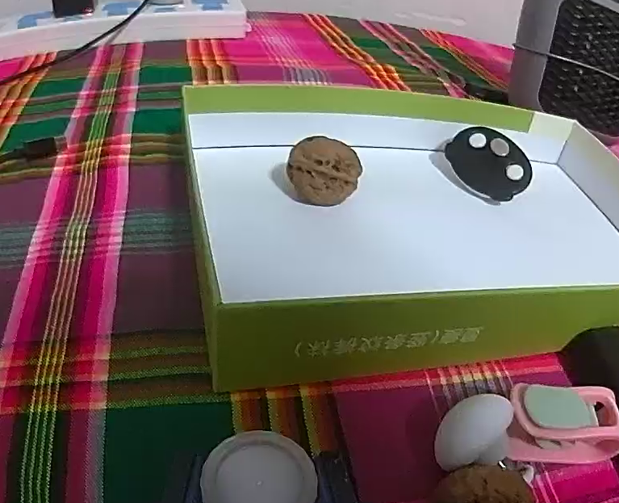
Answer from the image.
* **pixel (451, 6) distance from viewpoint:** 59.2 centimeters
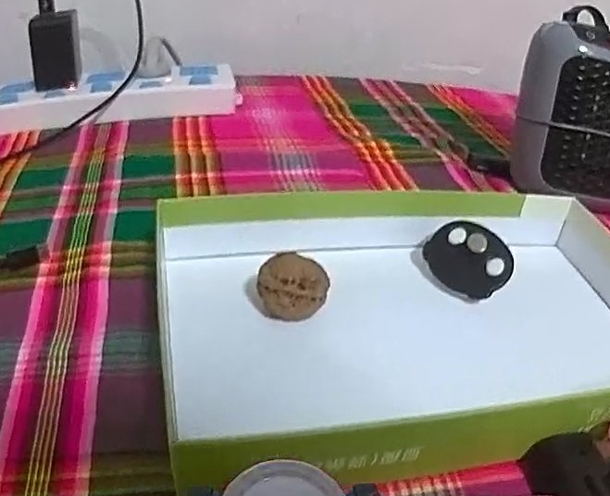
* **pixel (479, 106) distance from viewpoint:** 57.2 centimeters
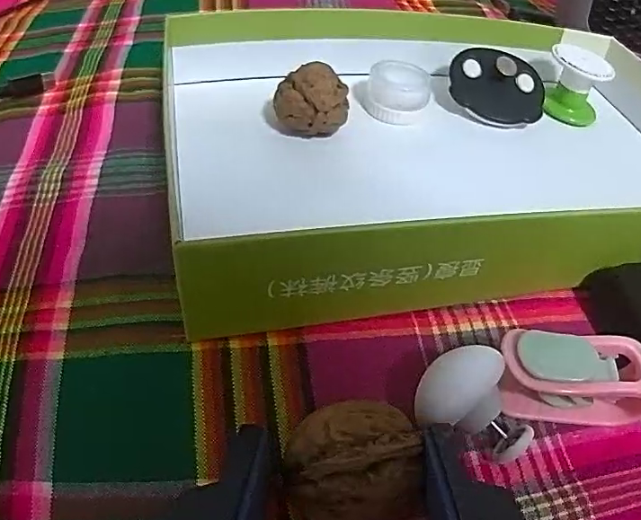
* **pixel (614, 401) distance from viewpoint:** 12.7 centimeters
